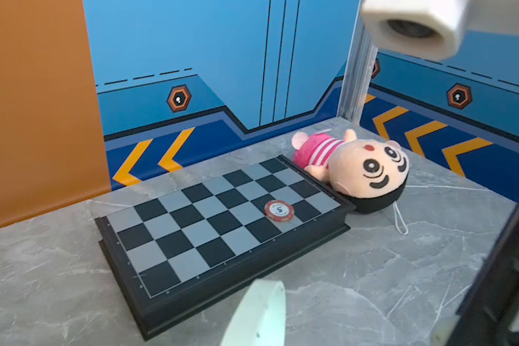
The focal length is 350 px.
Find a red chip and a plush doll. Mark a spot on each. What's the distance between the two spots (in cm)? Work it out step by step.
Red chip: pixel (280, 210), depth ≈ 47.9 cm
Plush doll: pixel (364, 166), depth ≈ 50.5 cm
Gap in the image plane ≈ 13.6 cm
Depth gap = 50.5 − 47.9 = 2.6 cm
Distance = √(gap in the image plane² + depth gap²) = √(13.6² + 2.6²) = 13.8 cm
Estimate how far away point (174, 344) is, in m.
0.361
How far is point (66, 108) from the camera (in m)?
0.499
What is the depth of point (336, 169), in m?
0.535
